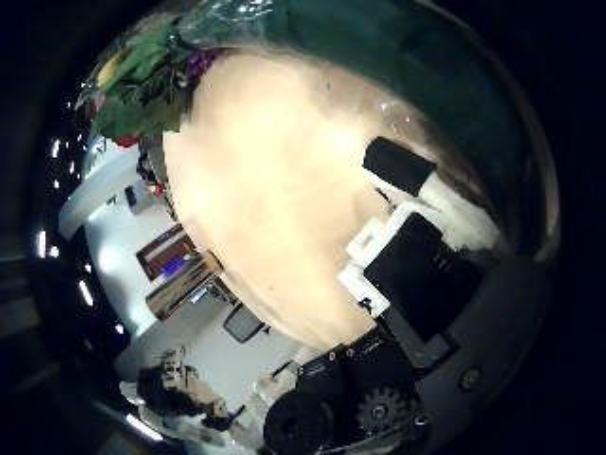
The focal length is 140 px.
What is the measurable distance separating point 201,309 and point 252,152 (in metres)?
2.65

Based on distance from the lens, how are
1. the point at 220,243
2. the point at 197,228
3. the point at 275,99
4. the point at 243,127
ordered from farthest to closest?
1. the point at 197,228
2. the point at 220,243
3. the point at 243,127
4. the point at 275,99

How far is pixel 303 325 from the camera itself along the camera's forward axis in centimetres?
27.1

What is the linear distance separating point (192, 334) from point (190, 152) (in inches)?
104.86

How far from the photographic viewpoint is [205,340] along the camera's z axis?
1.51m

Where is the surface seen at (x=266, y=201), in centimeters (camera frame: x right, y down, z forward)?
(-3.0, -2.0, 12.9)

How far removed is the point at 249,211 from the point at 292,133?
0.10 meters

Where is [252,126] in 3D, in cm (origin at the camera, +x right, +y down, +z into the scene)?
(-3.5, -7.4, 9.3)

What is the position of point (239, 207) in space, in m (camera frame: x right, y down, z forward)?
(-0.071, -0.020, 0.164)

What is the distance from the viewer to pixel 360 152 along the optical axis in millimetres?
65

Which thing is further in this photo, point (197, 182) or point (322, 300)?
point (197, 182)

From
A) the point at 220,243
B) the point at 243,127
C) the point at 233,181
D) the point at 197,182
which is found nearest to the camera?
the point at 243,127

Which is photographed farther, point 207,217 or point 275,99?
point 207,217

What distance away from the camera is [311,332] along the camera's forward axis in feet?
0.91

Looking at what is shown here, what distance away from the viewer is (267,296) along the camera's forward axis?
0.30 metres

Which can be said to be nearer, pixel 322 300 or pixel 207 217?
pixel 322 300

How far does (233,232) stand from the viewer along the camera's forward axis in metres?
0.21

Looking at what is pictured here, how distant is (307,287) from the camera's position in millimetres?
167

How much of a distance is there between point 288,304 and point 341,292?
0.15 meters

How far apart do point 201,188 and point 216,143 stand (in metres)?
0.12

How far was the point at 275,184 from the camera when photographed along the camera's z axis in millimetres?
111

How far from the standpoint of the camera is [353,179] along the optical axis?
75mm

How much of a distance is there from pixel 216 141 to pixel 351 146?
0.454 feet
